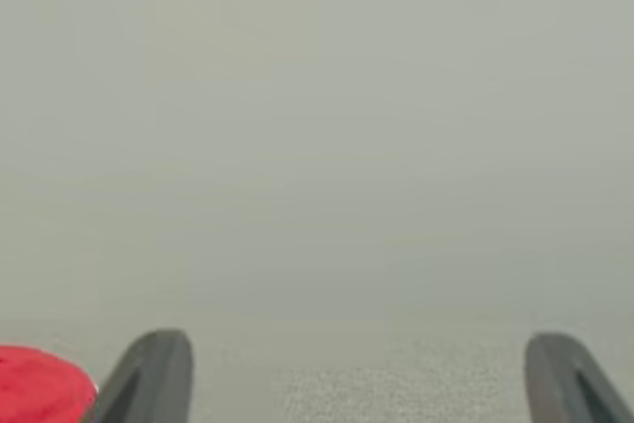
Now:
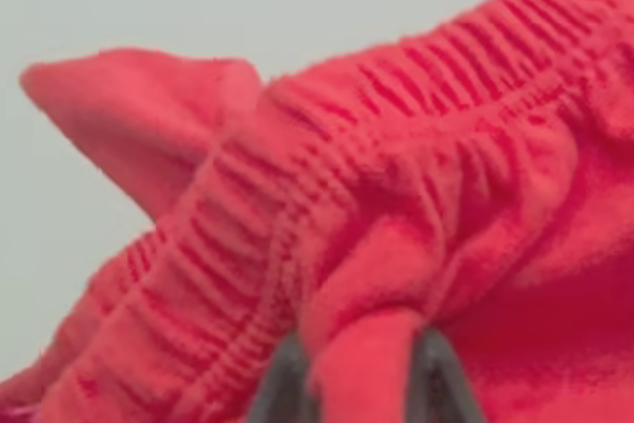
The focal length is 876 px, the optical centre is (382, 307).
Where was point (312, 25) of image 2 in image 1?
out of view
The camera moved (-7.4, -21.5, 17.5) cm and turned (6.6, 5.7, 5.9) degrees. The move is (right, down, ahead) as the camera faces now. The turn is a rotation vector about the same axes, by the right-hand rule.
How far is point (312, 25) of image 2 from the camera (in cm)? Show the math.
In image 1: out of view, so can't triangulate
Depth ≈ 42.8 cm
